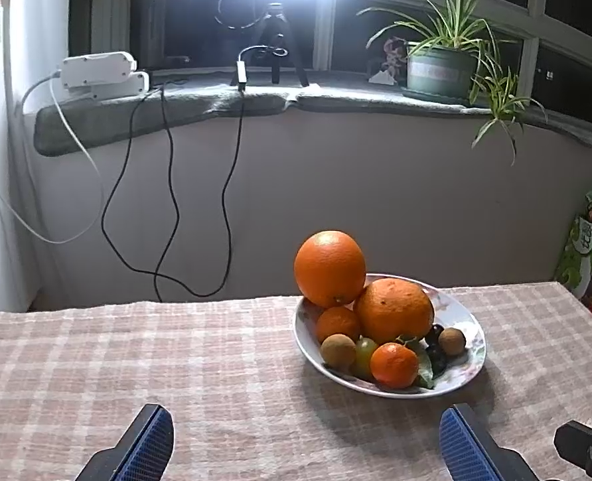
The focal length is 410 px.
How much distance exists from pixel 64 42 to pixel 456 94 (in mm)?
830

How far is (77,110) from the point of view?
0.565 meters

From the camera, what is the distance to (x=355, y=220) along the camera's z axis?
744 millimetres

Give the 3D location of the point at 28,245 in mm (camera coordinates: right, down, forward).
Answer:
(-480, -7, 621)

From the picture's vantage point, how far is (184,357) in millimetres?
351

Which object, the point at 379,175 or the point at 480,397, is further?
the point at 379,175

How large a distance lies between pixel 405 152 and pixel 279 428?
557mm

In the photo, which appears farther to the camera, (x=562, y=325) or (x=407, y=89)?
(x=407, y=89)

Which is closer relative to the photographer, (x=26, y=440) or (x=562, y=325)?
(x=26, y=440)

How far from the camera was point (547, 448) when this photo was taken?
0.257 metres

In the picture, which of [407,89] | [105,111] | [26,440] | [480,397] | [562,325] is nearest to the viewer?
[26,440]

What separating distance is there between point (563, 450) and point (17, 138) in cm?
76.9

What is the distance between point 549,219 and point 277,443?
86.1cm

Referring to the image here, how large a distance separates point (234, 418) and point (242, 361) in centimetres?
6.6

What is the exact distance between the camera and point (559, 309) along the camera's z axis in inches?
17.72

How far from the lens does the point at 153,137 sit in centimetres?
60.0

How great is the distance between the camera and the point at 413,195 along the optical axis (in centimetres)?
74.5

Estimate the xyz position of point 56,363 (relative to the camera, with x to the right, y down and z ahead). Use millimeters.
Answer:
(-228, 108, 325)

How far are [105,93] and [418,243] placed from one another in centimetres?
64.4

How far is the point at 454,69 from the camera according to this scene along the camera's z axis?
27.19 inches

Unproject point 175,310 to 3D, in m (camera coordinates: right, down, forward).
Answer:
(-0.129, 0.072, 0.417)

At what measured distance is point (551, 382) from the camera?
330mm

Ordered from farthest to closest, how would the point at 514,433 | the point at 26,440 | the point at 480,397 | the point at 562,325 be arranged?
the point at 562,325 → the point at 480,397 → the point at 514,433 → the point at 26,440
